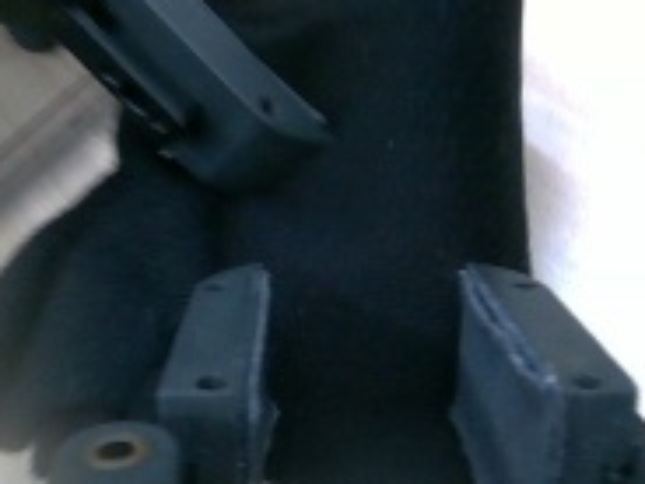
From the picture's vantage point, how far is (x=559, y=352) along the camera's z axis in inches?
2.87

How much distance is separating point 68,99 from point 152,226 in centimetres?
10.2

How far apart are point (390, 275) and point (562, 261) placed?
1.97 inches

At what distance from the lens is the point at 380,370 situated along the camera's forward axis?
9.4cm

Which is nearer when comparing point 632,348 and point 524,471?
point 524,471

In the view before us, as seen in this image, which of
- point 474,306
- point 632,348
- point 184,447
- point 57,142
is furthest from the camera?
point 57,142

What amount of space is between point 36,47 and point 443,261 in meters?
0.073

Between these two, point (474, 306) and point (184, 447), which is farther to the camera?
point (474, 306)

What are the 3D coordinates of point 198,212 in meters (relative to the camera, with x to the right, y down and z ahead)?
(-0.018, -0.004, 0.112)

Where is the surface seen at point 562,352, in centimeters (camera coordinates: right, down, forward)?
(2.3, 1.1, 7.3)

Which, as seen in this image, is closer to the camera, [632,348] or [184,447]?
[184,447]

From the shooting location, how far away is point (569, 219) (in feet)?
0.449

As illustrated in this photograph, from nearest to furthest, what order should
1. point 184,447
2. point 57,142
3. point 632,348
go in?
point 184,447 < point 632,348 < point 57,142

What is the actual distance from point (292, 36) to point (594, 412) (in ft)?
0.223

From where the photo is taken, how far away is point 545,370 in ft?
0.232

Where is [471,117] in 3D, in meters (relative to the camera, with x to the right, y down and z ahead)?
(0.019, -0.016, 0.098)

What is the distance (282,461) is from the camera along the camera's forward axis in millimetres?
100

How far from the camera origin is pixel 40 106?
20.3cm

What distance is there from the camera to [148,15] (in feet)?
0.371

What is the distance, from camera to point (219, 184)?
0.110 m

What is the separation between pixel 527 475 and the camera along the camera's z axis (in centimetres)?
7.2

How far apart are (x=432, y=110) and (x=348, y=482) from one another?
4.9 centimetres
